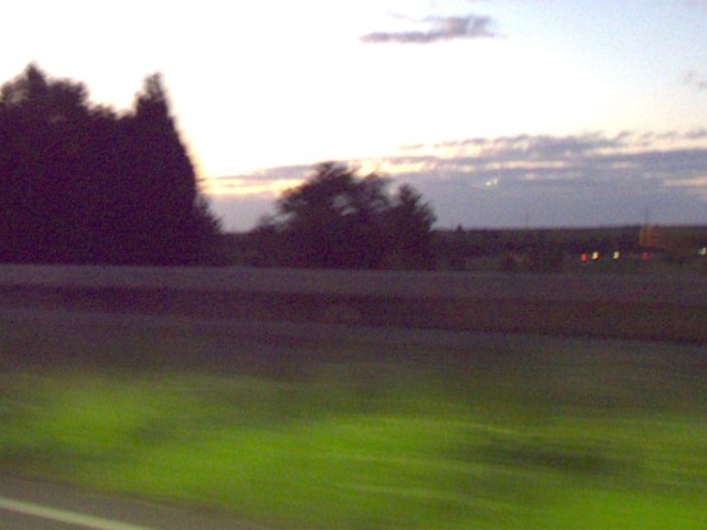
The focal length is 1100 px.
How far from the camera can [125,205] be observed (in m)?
33.4

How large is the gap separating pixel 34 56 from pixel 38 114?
2349mm

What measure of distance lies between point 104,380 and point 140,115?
90.0ft

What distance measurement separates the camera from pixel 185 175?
33265 millimetres

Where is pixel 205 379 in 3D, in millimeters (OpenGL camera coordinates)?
(-936, -705, -6968)

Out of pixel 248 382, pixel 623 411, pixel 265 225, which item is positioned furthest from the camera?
pixel 265 225

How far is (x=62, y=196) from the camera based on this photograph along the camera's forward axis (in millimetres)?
34182

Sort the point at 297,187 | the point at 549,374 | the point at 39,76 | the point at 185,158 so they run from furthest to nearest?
the point at 297,187
the point at 39,76
the point at 185,158
the point at 549,374

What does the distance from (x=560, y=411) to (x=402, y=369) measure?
96cm

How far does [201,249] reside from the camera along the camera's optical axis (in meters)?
34.7

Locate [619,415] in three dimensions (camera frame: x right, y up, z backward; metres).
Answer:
(1.33, -0.76, -6.36)

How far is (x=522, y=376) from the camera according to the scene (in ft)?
25.2

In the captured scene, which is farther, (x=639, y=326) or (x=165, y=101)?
(x=165, y=101)

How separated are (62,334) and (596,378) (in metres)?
3.77

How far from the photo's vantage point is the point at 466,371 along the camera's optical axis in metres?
7.72

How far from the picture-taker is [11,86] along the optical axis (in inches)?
1397

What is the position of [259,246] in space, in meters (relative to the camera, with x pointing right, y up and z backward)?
(-4.93, 0.90, -57.39)

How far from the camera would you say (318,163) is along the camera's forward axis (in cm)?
6479

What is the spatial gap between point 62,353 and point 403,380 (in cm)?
257

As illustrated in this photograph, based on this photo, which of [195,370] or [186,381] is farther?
[195,370]

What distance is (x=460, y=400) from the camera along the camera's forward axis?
22.7 ft

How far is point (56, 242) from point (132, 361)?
2859 centimetres
